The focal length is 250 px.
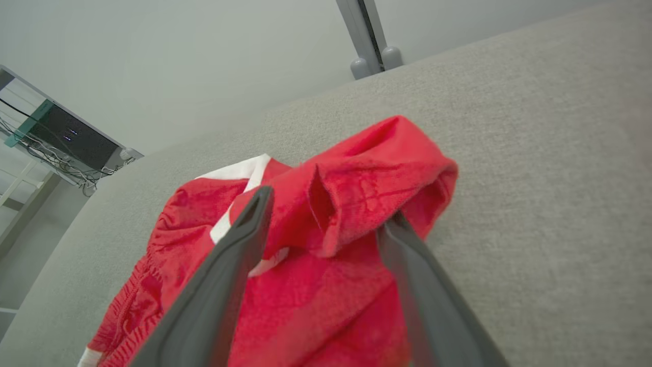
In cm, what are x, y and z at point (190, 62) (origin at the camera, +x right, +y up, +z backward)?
(-33.8, 29.7, -62.0)

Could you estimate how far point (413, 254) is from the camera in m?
0.07

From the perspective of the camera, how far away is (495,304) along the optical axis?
119 mm

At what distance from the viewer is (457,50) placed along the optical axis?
10.12 inches

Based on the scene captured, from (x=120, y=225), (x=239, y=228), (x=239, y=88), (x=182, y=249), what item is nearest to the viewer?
(x=239, y=228)

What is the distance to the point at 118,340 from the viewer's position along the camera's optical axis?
174 mm

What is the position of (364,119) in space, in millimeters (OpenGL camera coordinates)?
(39, 59, -242)

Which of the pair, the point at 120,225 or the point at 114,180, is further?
the point at 114,180

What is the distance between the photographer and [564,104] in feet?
0.53

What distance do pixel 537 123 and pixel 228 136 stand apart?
35.1 cm

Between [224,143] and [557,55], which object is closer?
[557,55]

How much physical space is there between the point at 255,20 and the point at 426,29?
34.6 cm

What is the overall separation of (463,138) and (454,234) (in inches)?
2.97

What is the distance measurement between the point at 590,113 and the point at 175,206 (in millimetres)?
304

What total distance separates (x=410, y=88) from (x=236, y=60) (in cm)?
50.2

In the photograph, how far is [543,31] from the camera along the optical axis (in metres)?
0.22

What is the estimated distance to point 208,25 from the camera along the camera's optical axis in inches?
21.04

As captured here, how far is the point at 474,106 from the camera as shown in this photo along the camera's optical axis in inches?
7.62

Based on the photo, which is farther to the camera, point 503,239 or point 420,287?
point 503,239

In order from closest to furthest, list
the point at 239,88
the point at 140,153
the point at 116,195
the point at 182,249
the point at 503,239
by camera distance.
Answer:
the point at 503,239
the point at 182,249
the point at 116,195
the point at 239,88
the point at 140,153

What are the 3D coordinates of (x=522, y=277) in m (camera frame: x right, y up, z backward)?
(0.098, -0.048, -0.120)

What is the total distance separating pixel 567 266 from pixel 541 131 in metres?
0.09

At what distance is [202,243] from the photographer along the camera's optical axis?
0.600ft
